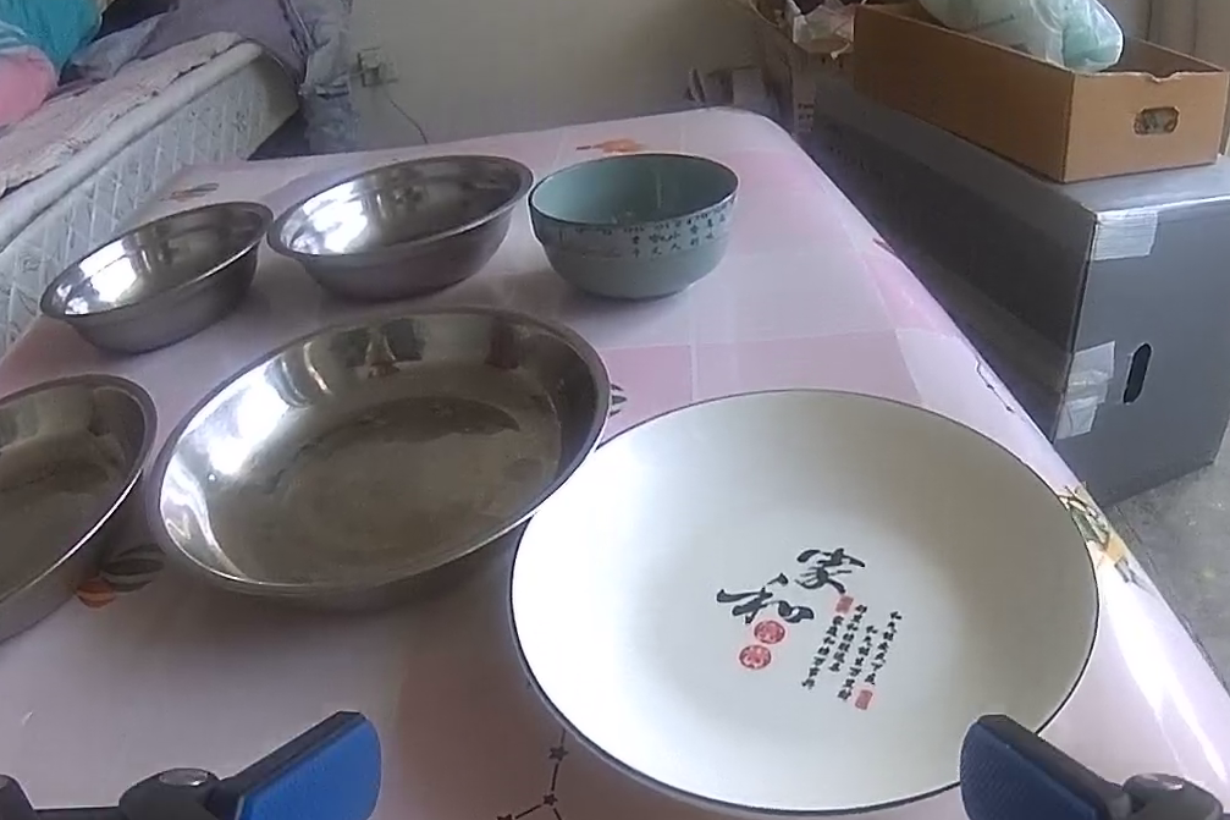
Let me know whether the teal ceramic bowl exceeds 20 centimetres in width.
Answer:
no
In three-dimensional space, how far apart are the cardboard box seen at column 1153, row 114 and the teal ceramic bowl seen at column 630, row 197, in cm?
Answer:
The distance separating the cardboard box seen at column 1153, row 114 and the teal ceramic bowl seen at column 630, row 197 is roughly 66.5 centimetres.
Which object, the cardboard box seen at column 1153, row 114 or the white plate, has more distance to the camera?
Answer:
Out of the cardboard box seen at column 1153, row 114 and the white plate, the one further from the camera is the cardboard box.
